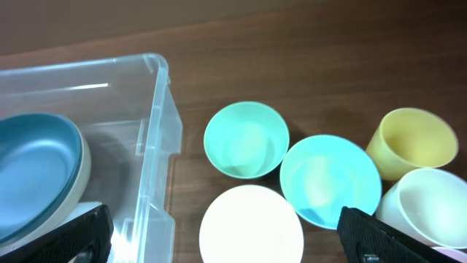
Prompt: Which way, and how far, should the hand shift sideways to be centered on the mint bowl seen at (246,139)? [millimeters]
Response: Right 22 mm.

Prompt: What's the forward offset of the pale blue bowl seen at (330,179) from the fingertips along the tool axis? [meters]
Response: About 0.207 m.

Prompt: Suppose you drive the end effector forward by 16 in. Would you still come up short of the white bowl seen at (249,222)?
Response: No.

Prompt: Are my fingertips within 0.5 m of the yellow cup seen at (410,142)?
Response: Yes.

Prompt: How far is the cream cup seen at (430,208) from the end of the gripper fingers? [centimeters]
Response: About 31.4 cm.

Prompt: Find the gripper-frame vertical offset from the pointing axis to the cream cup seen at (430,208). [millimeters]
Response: Down 133 mm.

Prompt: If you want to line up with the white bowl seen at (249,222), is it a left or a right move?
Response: Right.

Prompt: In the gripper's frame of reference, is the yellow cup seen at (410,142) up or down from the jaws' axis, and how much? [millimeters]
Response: Down 73 mm.

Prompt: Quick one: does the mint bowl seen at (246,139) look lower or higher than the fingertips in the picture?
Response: Higher.

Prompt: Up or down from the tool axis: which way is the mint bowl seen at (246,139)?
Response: Down.

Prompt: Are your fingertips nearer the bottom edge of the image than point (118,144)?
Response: Yes.

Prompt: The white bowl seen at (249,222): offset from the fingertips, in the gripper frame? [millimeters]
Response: Right 24 mm / down 176 mm / forward 169 mm.

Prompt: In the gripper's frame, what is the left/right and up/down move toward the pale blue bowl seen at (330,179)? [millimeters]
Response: Right 139 mm / down 131 mm.

